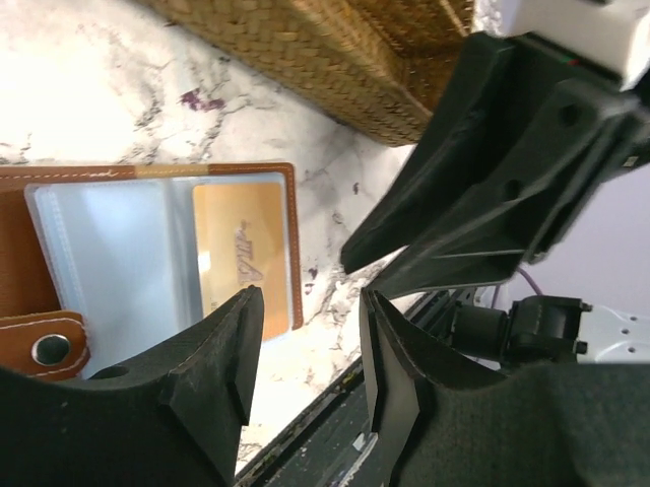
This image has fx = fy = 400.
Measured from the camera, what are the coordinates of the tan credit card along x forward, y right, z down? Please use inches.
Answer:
(7.9, -1.7, -0.6)
